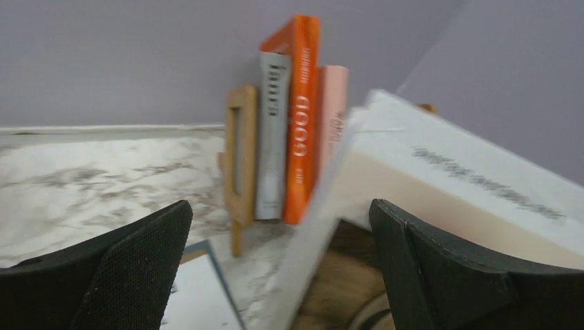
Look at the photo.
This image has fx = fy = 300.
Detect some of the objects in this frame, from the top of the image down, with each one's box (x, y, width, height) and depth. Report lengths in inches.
orange book: [260, 14, 60, 210], 14.8 in
pink book: [316, 65, 32, 112], 16.4 in
wooden book holder: [217, 85, 219, 171], 20.1 in

